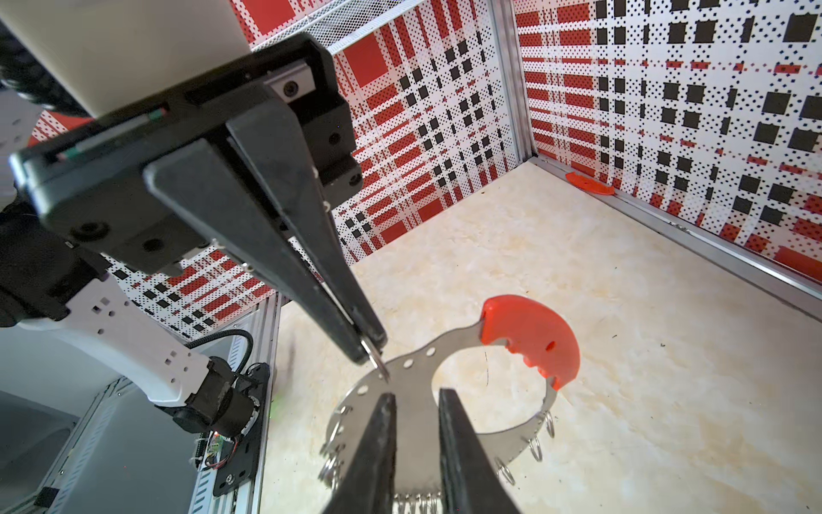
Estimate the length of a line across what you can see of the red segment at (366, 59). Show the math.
True span ≈ 6.6 cm
Opposite edges: (351, 67), (381, 53)
Span in the image = √((381 - 351)² + (67 - 53)²) = 33 px
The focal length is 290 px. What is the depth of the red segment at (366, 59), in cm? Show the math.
Distance = focal length × true span / span in the image = 290 × 6.6 / 33 = 58.0 cm
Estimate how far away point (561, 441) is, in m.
0.33
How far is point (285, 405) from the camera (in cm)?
51.7
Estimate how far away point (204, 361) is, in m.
0.43
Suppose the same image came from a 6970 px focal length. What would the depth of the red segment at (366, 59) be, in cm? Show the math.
Distance = focal length × true span / span in the image = 6970 × 6.6 / 33 = 1394.0 cm
